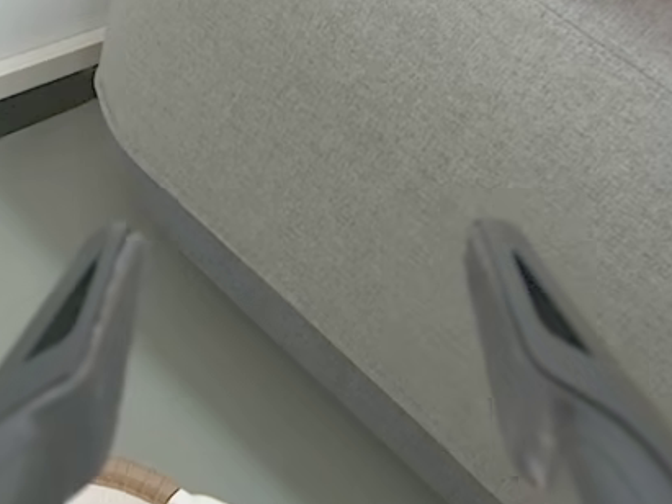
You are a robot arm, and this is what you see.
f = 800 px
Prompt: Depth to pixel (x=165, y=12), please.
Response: approx. 16.9 inches

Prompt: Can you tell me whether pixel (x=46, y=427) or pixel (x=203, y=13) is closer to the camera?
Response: pixel (x=46, y=427)

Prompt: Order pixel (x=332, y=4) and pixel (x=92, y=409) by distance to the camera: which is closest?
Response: pixel (x=92, y=409)

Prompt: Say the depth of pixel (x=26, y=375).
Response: approx. 3.1 inches

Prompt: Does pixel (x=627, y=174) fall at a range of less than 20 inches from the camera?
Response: yes

